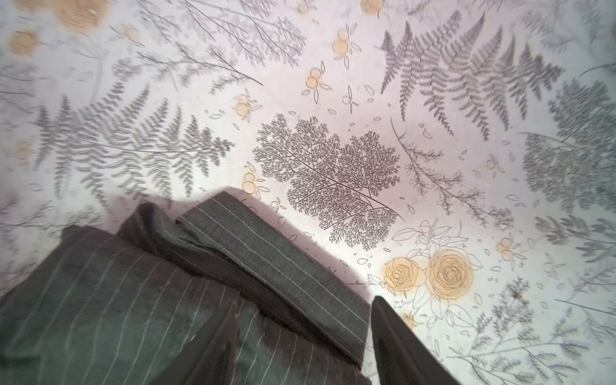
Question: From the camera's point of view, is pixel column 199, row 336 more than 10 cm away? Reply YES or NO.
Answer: NO

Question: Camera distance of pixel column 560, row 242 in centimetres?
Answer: ~18.3 cm

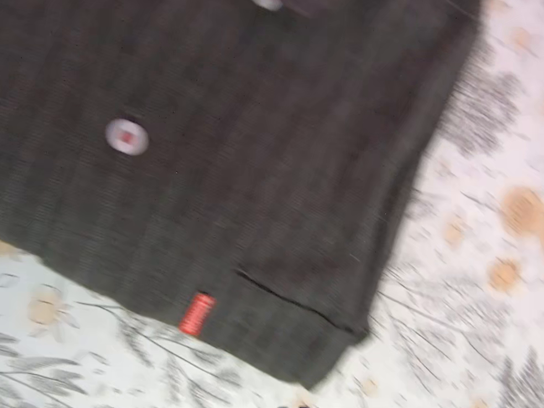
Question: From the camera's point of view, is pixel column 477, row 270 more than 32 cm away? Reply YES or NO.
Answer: NO

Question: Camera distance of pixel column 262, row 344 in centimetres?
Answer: ~16.4 cm

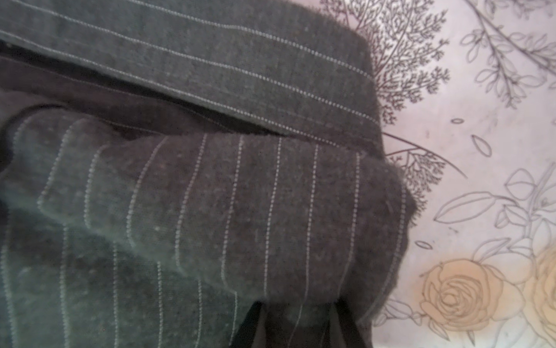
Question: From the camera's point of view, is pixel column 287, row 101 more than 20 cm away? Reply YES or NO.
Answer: NO

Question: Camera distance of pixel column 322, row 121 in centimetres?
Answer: ~9.2 cm

